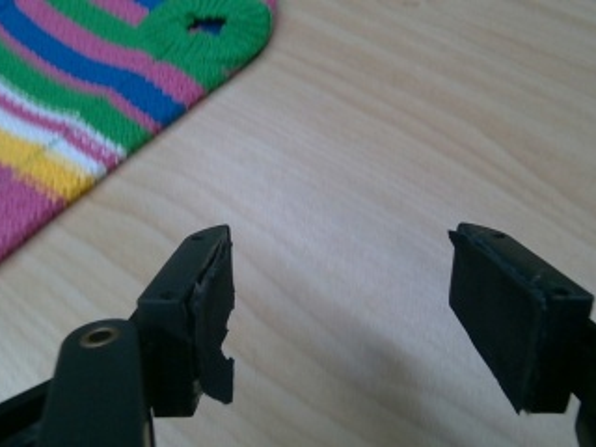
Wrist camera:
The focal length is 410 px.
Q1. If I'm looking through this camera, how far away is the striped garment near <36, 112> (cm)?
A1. Roughly 18.9 centimetres

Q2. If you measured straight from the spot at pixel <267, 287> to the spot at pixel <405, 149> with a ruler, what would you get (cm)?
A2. Roughly 8.4 centimetres

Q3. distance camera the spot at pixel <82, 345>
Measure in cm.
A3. Roughly 6.3 centimetres

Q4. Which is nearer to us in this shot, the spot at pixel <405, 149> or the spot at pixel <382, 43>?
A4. The spot at pixel <405, 149>

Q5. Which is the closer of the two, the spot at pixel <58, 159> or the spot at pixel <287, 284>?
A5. The spot at pixel <287, 284>

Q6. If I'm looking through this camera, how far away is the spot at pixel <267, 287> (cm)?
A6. Roughly 14.8 centimetres

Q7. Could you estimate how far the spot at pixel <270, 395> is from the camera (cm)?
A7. Roughly 13.1 centimetres

